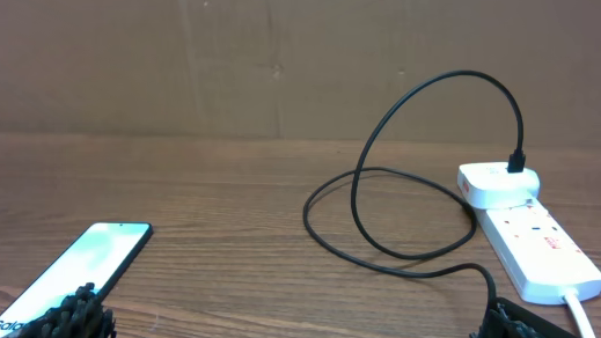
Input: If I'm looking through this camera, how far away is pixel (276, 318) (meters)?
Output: Close to 0.305 m.
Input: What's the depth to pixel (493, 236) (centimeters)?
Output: Around 36.3 cm.
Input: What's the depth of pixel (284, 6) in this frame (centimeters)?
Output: Maybe 55.3 cm.
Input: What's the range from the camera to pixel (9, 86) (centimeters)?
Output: Close to 73.0 cm.
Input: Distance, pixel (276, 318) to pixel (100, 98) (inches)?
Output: Straight line: 22.9 in.
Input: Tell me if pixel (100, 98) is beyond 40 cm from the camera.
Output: Yep.
